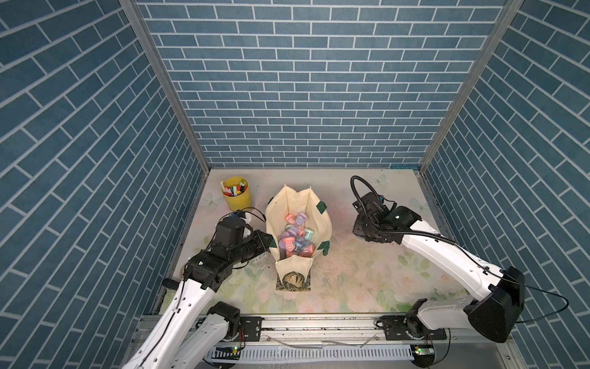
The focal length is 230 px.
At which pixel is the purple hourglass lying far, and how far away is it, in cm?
(300, 217), 95.0 cm
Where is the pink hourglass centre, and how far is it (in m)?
(289, 217), 0.971 m
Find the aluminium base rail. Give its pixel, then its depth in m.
(288, 341), 0.736 m
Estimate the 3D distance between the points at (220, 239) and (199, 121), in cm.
72.6
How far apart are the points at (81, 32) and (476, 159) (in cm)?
129.1
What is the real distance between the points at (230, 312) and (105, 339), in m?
0.346
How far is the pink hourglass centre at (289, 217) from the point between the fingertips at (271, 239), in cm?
23.3
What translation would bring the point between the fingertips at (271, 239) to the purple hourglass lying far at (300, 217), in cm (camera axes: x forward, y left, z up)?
20.3, -9.1, 4.7
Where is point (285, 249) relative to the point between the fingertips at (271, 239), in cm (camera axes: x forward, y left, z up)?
6.8, -4.1, -5.2
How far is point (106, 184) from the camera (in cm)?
63.4
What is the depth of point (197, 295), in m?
0.460
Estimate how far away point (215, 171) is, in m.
1.242
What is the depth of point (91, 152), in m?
0.590
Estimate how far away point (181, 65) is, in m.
0.862
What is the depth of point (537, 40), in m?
0.657
